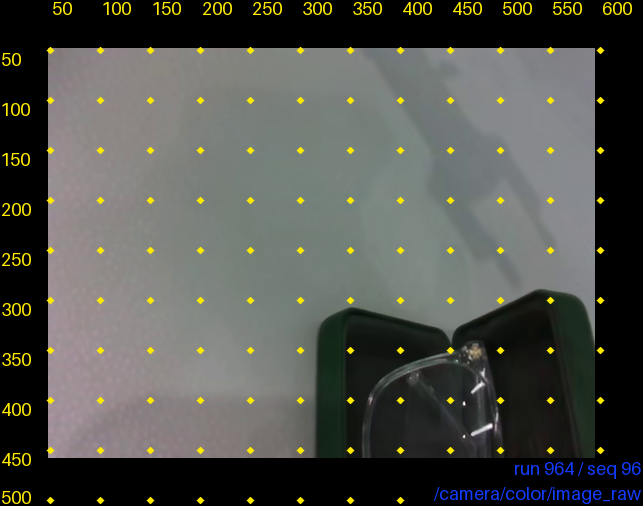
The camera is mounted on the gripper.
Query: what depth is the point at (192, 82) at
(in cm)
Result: 20.5
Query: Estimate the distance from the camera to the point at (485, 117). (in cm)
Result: 34.6
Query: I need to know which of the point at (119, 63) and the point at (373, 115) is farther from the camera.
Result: point at (373, 115)
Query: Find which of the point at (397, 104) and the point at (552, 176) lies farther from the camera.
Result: point at (552, 176)
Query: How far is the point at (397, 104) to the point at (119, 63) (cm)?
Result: 15.3
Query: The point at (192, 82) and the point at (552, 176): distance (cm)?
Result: 27.3
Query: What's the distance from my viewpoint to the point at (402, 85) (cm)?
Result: 30.0
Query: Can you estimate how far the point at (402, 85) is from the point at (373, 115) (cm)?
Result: 4.2
